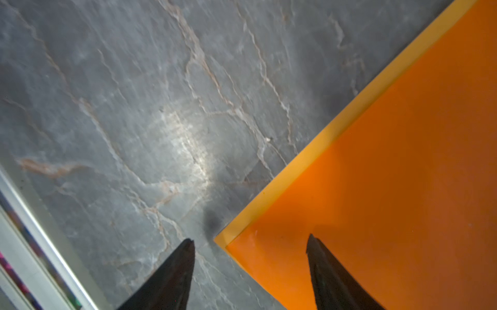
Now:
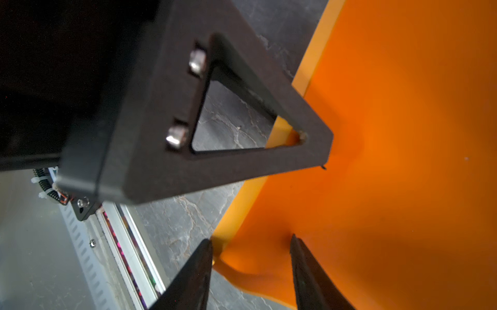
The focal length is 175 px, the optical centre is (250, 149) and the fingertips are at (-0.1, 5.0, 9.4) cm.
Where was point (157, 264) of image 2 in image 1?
[89, 287]
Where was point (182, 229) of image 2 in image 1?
[146, 249]
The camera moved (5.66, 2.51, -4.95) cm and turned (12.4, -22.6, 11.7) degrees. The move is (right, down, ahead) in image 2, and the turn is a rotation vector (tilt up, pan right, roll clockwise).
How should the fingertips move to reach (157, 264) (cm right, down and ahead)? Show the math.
In image 1: (89, 287)
Lens distortion: small
With the camera's turn undone = (89, 287) rotated by (-12.4, 22.6, -11.7) degrees = (198, 342)
Parallax in y = 342 - 264 = 78 px
Pixels from centre = 342 - 149 = 193 px
Depth = (focal length * move down - pixels from centre * move ahead) / parallax = (175 * 2.51 - 193 * (-4.95)) / 78 = (439.25 - (-955.35)) / 78 = 1394.6 / 78 = 17.9 cm
Right of the camera: about -9.6 cm
Down from the camera: about 11.2 cm
From the fingertips = (right, down, depth) - fingertips = (-9.6, 11.2, 17.9) - (-0.1, 5.0, 9.4) = (-9.5, 6.2, 8.5) cm
Would closing now pinch that exact spot? no
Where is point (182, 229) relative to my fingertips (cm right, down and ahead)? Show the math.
In image 1: (146, 249)
Lens distortion: small
With the camera's turn undone = (146, 249) rotated by (-12.4, 22.6, -11.7) degrees = (241, 303)
Parallax in y = 303 - 229 = 74 px
Pixels from centre = 303 - 149 = 154 px
Depth = (focal length * move down - pixels from centre * move ahead) / parallax = (175 * 2.51 - 154 * (-4.95)) / 74 = (439.25 - (-762.3)) / 74 = 1201.55 / 74 = 16.2 cm
Right of the camera: about -6.3 cm
Down from the camera: about 7.0 cm
From the fingertips = (right, down, depth) - fingertips = (-6.3, 7.0, 16.2) - (-0.1, 5.0, 9.4) = (-6.2, 2.0, 6.8) cm
Would closing now pinch that exact spot? no
